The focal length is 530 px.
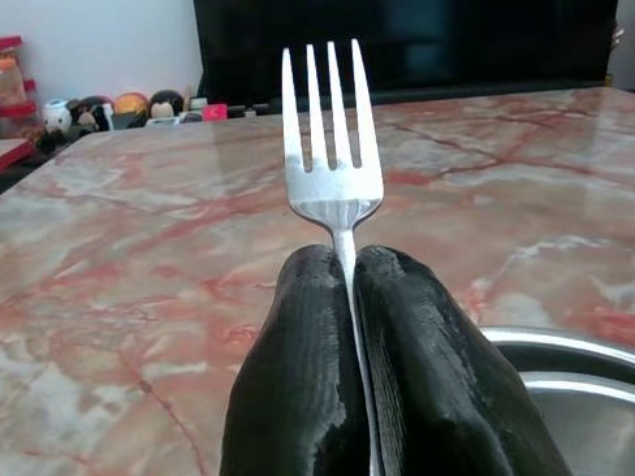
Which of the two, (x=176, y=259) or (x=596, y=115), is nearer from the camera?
(x=176, y=259)

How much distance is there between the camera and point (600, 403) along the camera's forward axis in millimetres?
194

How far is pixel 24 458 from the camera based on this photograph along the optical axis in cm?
24.2

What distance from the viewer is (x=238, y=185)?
0.566 metres

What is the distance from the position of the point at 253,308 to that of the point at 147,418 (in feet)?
0.337

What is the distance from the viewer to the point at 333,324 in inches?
2.81

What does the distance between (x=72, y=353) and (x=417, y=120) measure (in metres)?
0.592

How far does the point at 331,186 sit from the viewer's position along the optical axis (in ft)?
0.405

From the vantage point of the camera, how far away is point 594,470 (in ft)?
0.603

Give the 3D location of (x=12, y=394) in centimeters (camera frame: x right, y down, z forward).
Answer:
(-17.0, 8.7, 28.3)

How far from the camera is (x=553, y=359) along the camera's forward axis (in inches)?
8.49

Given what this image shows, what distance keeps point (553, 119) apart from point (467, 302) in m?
0.488

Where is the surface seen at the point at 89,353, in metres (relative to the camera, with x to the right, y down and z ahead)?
(-0.139, 0.070, 0.312)

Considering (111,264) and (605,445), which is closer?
(605,445)

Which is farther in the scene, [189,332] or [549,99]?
[549,99]

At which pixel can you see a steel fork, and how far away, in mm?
[335,187], 123 mm

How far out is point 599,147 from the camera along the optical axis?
0.593 m

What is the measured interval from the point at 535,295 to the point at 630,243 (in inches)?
4.26
